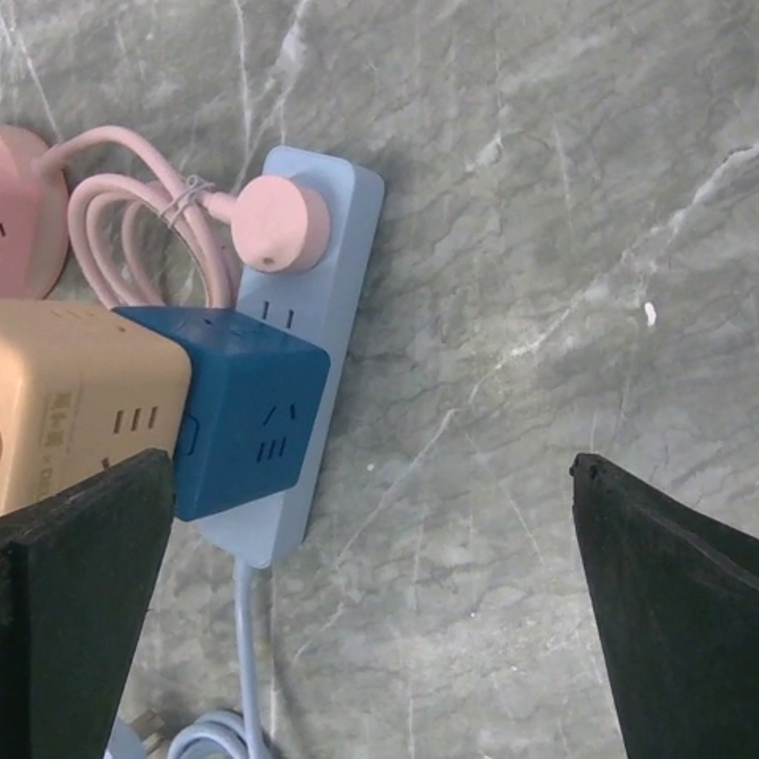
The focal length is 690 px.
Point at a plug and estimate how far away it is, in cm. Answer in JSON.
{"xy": [46, 388], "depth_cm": 17.4}
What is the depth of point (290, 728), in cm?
33.2
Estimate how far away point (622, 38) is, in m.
0.231
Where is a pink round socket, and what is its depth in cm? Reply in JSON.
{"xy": [279, 220], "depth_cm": 25.1}
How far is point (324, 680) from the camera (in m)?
0.319
